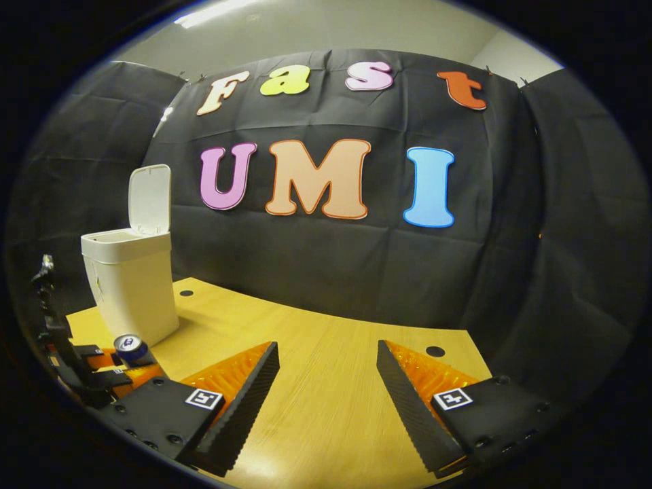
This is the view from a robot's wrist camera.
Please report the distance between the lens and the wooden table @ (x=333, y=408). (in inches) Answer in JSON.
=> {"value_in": 10.8}
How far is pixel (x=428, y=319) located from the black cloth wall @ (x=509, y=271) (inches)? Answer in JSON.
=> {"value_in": 13.2}
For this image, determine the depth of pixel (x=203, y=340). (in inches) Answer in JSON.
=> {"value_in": 17.0}
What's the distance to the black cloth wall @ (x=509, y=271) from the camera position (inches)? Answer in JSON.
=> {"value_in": 21.4}
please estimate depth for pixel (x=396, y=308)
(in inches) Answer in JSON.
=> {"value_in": 25.7}
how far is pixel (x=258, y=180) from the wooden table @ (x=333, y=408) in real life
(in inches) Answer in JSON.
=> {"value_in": 29.9}
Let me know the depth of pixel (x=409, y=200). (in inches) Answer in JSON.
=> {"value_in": 24.2}
